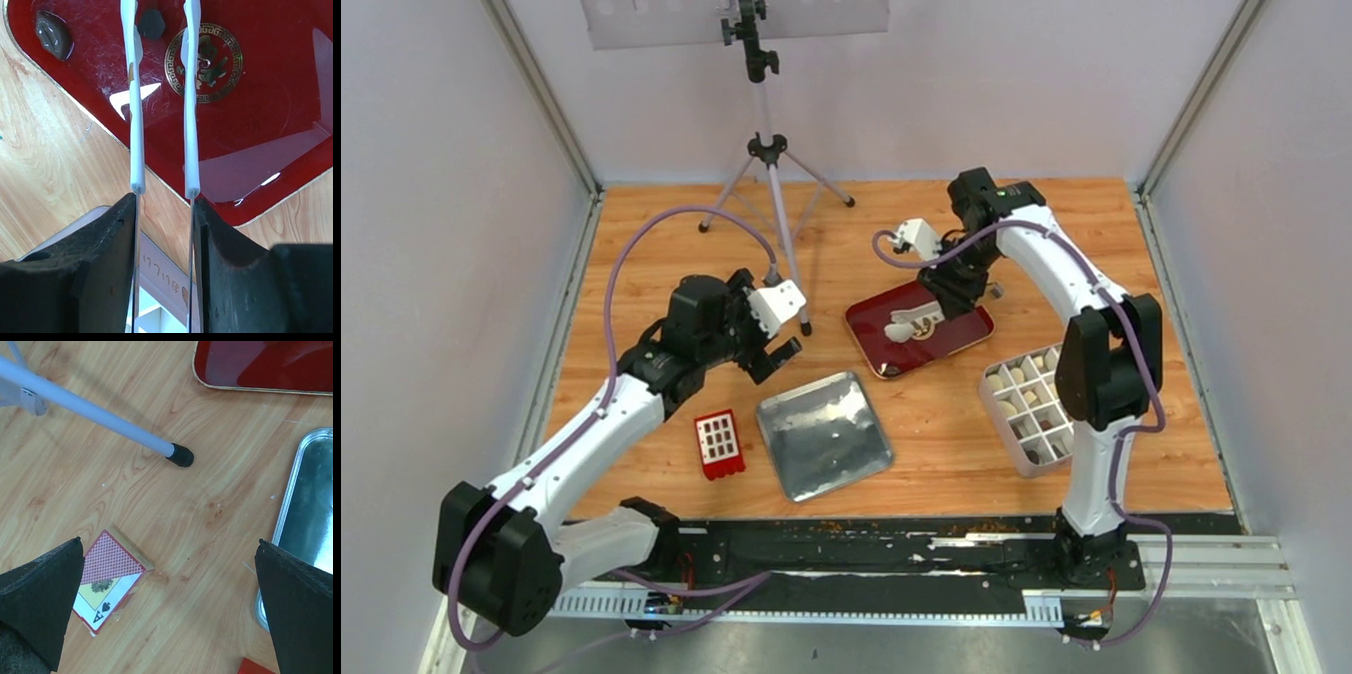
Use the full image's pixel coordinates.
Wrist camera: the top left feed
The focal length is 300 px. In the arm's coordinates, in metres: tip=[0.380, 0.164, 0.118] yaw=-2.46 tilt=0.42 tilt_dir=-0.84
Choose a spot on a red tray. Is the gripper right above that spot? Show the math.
Red tray: at (316, 104)
Going straight down, the gripper lands at: (173, 133)
Offset right in the picture ~ 0.106 m
Offset up in the picture ~ 0.025 m
Picture right, in the arm's axes = (cos(yaw), sin(yaw)) = (cos(-2.46), sin(-2.46)) = (-0.777, -0.630)
Picture up, in the arm's axes = (-sin(yaw), cos(yaw)) = (0.630, -0.777)
Move = offset right * picture right + offset up * picture up = 0.106 * (-0.777, -0.630) + 0.025 * (0.630, -0.777) = (-0.067, -0.086) m
Goal = tip + move = (0.380, 0.164) + (-0.067, -0.086) = (0.313, 0.078) m
Distance to move = sqrt((-0.067)**2 + (-0.086)**2) = 0.109 m
Lined up (within 0.02 m)? 0.109 >= 0.02, so no
